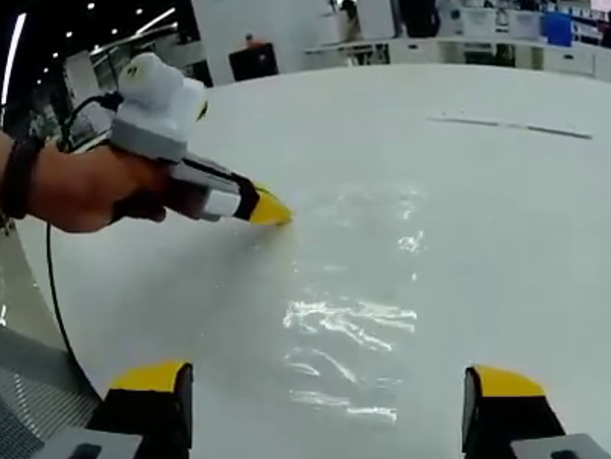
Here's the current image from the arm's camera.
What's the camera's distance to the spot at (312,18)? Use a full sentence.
The camera is separated from the spot at (312,18) by 251.2cm.
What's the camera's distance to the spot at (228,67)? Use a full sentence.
The camera is separated from the spot at (228,67) by 271.1cm.
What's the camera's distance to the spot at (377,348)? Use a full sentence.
The camera is separated from the spot at (377,348) by 19.2cm.
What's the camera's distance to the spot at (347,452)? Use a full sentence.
The camera is separated from the spot at (347,452) by 14.1cm.
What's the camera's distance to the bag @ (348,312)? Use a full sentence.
The camera is separated from the bag @ (348,312) by 22.3cm.
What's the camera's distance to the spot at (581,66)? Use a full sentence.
The camera is separated from the spot at (581,66) by 130.5cm.
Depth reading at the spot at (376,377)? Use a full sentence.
Relative to the camera, the spot at (376,377) sits at a depth of 17.6cm.
